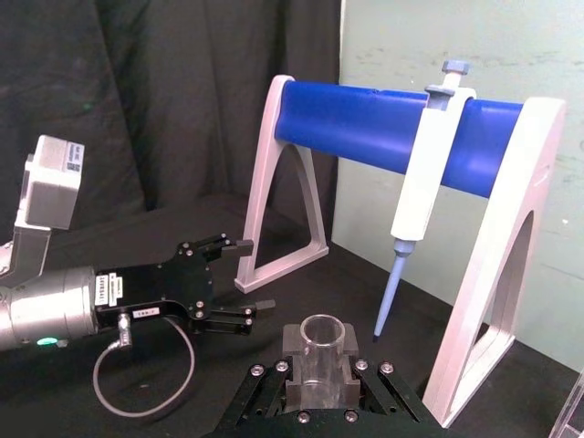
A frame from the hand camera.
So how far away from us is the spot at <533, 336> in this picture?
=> 71.5 centimetres
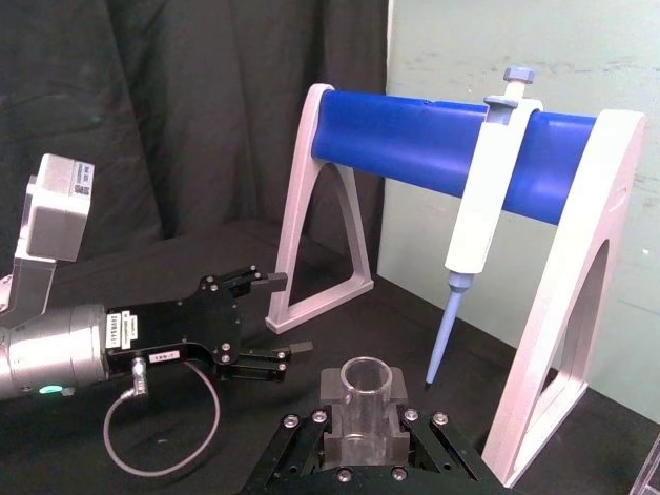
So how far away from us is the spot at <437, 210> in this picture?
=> 89.1 centimetres
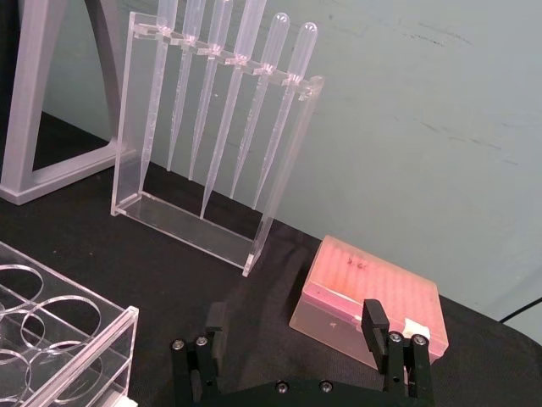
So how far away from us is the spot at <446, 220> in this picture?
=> 68.5 centimetres
